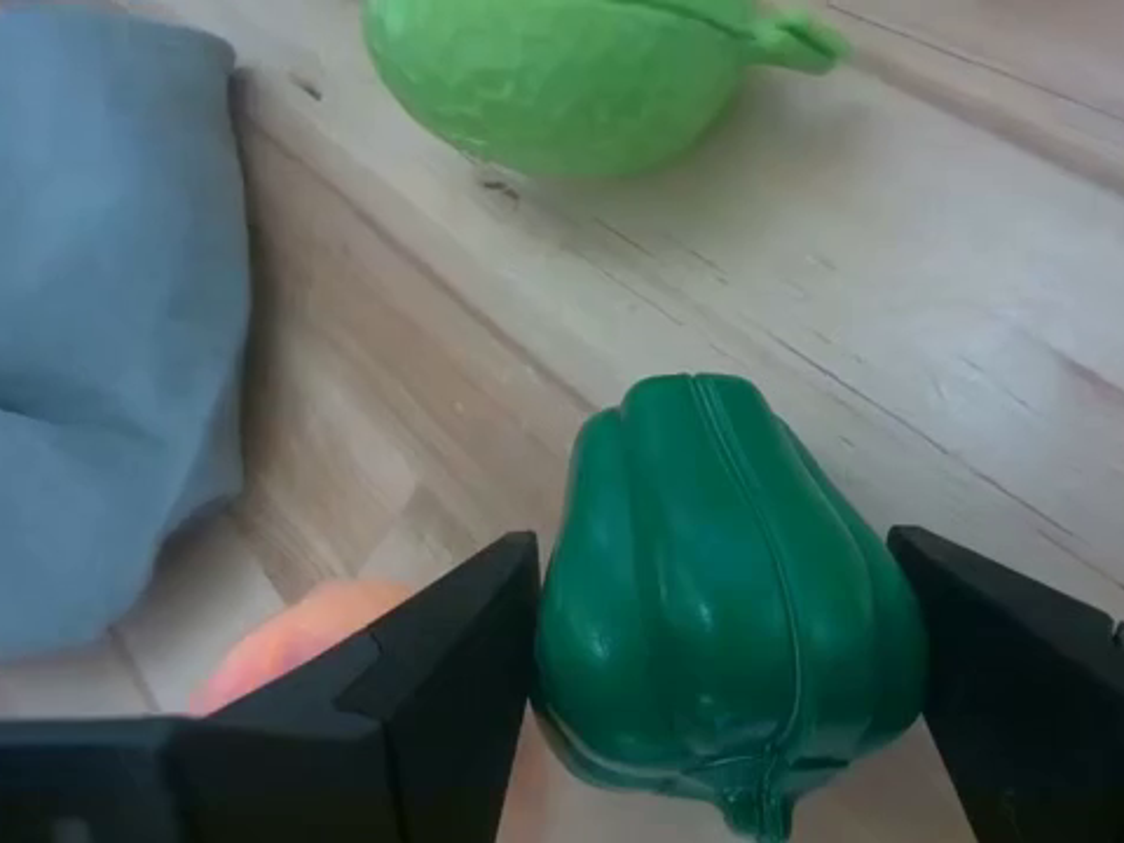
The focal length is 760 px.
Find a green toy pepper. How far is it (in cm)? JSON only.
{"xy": [729, 645], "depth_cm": 7.8}
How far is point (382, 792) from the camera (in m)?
0.06
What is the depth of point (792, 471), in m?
0.09
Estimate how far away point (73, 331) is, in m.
0.16
